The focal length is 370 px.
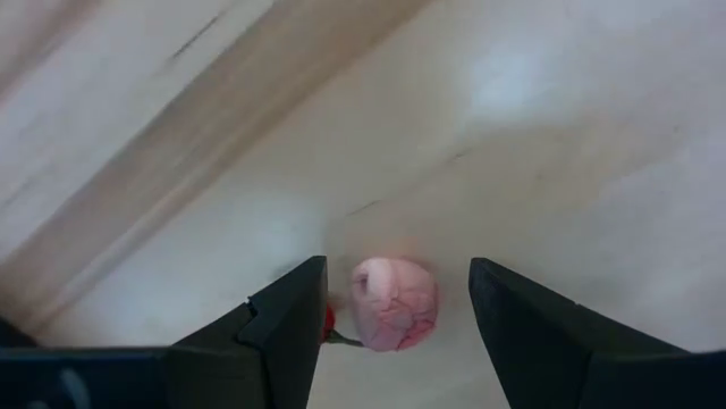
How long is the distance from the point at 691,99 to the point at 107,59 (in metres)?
0.15

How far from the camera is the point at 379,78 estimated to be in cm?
9.5

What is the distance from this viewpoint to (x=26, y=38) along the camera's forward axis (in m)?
0.10

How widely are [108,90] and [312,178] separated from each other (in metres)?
0.06

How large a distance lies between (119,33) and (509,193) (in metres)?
0.11

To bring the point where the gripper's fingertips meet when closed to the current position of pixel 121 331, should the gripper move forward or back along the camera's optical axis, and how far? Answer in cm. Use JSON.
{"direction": "forward", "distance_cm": 2.8}

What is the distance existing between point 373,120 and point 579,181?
0.196 ft

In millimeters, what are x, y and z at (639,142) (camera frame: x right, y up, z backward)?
(73, 18, -97)

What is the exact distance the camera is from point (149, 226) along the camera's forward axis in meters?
0.12

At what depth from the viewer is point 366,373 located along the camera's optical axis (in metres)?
0.14

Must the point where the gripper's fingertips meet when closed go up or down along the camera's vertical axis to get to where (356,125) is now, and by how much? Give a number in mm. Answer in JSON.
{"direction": "up", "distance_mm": 42}

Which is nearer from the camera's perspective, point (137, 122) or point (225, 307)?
point (137, 122)

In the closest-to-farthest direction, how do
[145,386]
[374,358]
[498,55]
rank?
[145,386] < [498,55] < [374,358]

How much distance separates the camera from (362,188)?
0.11m

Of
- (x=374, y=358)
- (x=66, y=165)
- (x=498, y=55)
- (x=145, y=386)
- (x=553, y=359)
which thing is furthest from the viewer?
(x=374, y=358)

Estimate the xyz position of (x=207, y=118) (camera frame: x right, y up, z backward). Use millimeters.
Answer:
(-44, 25, -102)

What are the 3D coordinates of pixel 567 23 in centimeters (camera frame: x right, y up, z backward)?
(4.8, 4.4, -8.6)

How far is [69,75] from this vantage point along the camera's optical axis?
9.9 centimetres

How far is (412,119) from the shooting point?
0.10 meters

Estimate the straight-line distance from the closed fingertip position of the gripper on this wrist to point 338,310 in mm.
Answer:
31

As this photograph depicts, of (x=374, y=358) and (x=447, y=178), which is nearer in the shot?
(x=447, y=178)

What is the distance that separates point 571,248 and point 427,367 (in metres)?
0.07

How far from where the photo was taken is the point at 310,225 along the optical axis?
4.47 inches

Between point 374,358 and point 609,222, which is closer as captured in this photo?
point 609,222

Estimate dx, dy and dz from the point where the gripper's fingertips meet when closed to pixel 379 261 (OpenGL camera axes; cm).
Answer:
(-0.6, 0.3, -0.2)

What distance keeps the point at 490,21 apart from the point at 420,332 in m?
0.09

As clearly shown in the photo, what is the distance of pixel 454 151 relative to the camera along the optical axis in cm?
10.1
